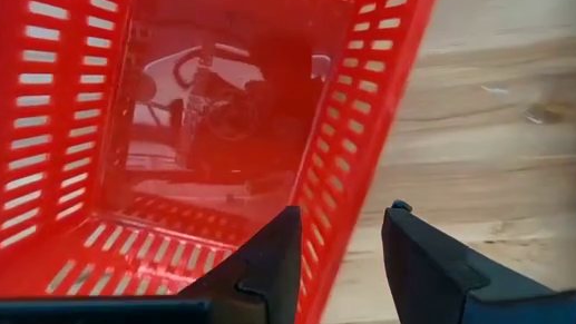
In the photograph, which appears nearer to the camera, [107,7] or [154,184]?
[107,7]

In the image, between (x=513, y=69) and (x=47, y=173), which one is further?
(x=513, y=69)

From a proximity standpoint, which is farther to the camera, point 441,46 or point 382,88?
point 441,46

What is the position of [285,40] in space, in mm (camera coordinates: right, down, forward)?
(-1, -52, 154)

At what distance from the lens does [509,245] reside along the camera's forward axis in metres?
0.187

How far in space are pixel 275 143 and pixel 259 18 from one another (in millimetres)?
54

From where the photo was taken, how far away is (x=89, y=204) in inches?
6.56

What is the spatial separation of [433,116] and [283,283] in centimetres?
12.9

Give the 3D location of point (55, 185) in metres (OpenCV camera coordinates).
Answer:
(-0.089, 0.009, 0.142)

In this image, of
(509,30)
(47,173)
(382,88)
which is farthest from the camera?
(509,30)

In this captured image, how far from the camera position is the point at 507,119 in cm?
16.9

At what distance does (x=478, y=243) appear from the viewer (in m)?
0.186

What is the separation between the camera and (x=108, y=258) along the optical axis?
0.155 m

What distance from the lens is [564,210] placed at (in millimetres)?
183

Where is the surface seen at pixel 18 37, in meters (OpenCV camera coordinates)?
(-0.078, -0.036, 0.108)

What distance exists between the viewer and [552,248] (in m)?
0.189

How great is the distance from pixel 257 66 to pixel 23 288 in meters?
0.120

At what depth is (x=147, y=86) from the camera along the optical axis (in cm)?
15.8

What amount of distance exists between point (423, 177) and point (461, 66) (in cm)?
5.5

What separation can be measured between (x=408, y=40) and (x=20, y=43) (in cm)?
11.3

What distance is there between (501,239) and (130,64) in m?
0.201

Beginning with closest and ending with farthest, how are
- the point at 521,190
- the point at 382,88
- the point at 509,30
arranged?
the point at 382,88, the point at 509,30, the point at 521,190

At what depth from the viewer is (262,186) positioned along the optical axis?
171 mm
